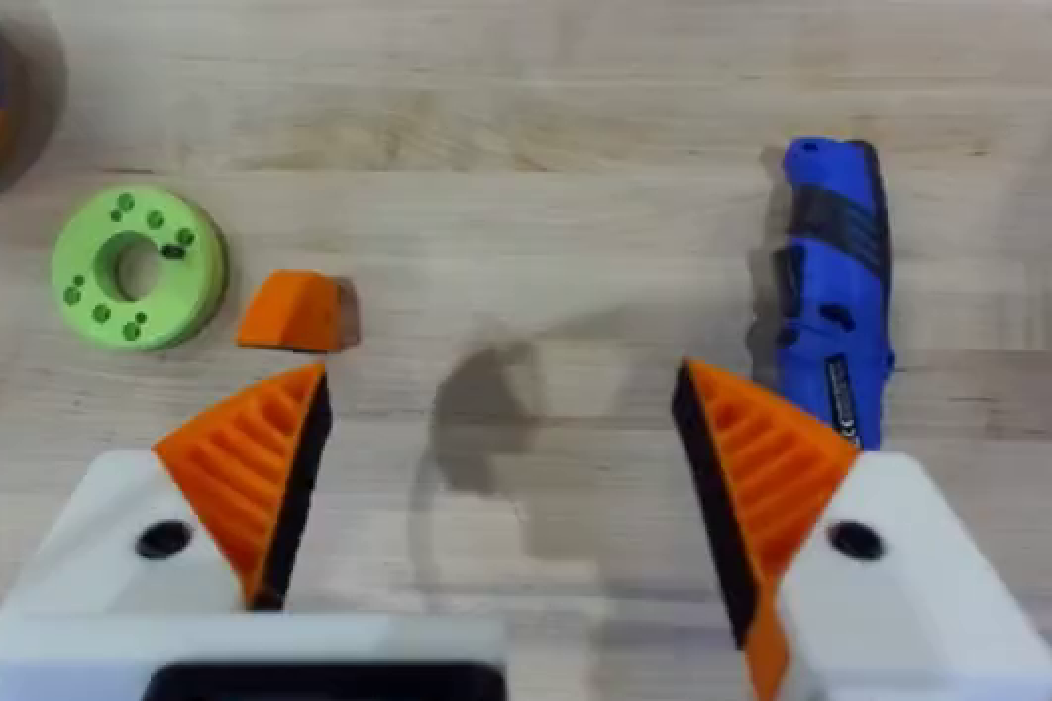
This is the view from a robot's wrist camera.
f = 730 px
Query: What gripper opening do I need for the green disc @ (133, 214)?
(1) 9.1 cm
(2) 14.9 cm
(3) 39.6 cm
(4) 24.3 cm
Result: 1
